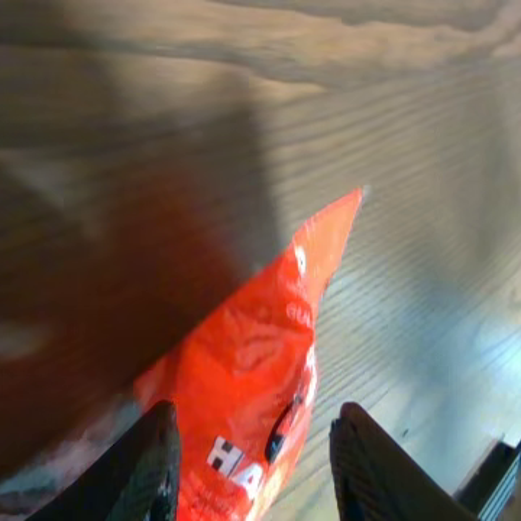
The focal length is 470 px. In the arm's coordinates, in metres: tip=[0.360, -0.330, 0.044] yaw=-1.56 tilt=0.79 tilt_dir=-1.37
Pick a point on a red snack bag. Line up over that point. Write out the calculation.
Red snack bag: at (235, 377)
Going straight down, the gripper lands at: (117, 340)
Gap right in the picture ≈ 0.015 m
Gap up in the picture ≈ -0.003 m
Picture right, in the arm's axes = (cos(yaw), sin(yaw)) = (cos(-1.56), sin(-1.56)) = (0.011, -1.000)
Picture up, in the arm's axes = (-sin(yaw), cos(yaw)) = (1.000, 0.011)
Move = gap right * picture right + gap up * picture up = 0.015 * (0.011, -1.000) + (-0.003) * (1.000, 0.011) = (-0.003, -0.015) m
Goal = tip + move = (0.360, -0.330) + (-0.003, -0.015) = (0.357, -0.345) m
Distance to move = sqrt((-0.003)^2 + (-0.015)^2) = 0.015 m
Lined up to begin with (within 0.02 m)? 0.015 < 0.02, so yes
